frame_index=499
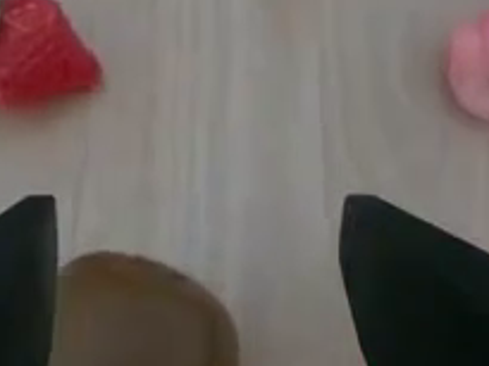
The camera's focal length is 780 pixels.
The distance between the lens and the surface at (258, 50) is 22.4cm.
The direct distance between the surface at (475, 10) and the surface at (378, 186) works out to 6.2cm.
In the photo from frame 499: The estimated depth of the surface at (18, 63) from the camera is 19.6cm.
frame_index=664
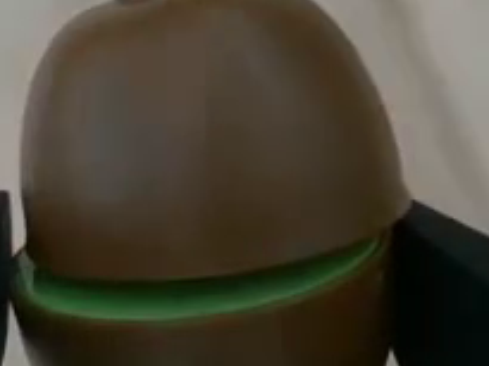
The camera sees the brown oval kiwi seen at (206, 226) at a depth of 9.0cm.
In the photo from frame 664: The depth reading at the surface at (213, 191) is 9.0cm.
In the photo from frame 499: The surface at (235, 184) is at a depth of 21.4cm.
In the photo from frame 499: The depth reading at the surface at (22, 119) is 21.4cm.
